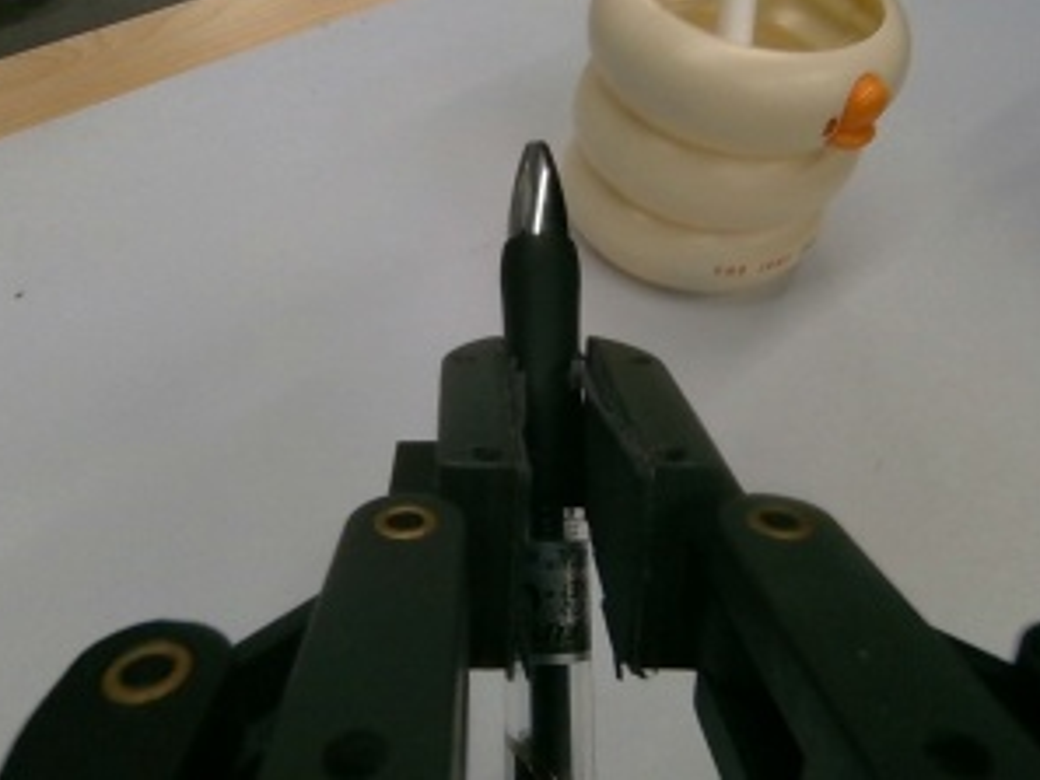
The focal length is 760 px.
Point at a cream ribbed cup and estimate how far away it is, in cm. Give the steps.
Position in the image: (702, 166)
Edges: (579, 86), (873, 137)
Size in pixels = √((873 - 579)² + (137 - 86)²) = 298 px
Real size ≈ 9.5 cm
Depth = focal length · real size / size in pixels = 760 · 9.5 / 298 = 24.2 cm
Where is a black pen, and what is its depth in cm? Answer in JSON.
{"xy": [537, 264], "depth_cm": 9.2}
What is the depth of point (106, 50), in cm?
40.9
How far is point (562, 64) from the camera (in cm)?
38.2
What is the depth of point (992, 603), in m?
0.23
